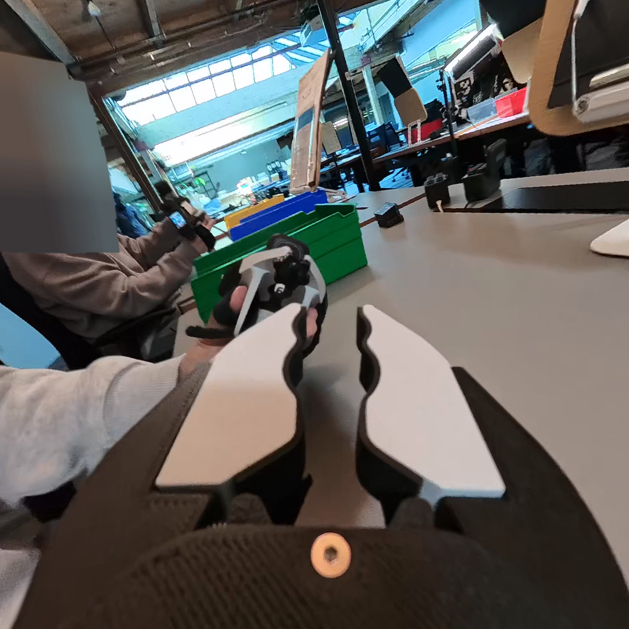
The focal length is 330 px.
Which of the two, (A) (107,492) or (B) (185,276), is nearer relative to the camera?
(A) (107,492)

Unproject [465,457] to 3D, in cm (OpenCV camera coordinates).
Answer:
(3.2, 3.0, 6.7)

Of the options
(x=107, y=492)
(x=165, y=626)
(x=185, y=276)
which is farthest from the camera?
(x=185, y=276)

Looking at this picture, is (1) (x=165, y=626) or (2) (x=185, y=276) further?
(2) (x=185, y=276)

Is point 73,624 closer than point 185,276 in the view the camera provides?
Yes

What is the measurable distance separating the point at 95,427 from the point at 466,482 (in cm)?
34.2

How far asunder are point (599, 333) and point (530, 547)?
0.255 m

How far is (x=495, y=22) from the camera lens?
1.626m

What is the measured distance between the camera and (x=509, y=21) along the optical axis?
1578mm

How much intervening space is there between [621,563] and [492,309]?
0.730 feet

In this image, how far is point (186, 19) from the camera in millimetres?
5281

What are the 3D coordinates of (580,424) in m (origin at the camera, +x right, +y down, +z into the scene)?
(0.156, 0.065, 0.181)

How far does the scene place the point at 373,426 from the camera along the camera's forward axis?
75 mm

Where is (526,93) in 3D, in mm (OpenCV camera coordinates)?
(1108, -1147, 1697)

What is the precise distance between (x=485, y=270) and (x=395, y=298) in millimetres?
111

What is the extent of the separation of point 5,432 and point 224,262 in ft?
1.480

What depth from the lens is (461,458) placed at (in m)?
0.067

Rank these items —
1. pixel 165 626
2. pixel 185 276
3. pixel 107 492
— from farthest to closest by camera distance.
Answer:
1. pixel 185 276
2. pixel 107 492
3. pixel 165 626

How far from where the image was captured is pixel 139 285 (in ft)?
3.231

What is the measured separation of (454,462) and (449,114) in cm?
252.2

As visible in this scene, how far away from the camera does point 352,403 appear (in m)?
0.276

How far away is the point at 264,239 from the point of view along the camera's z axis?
69.9 cm

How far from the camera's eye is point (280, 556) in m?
0.049
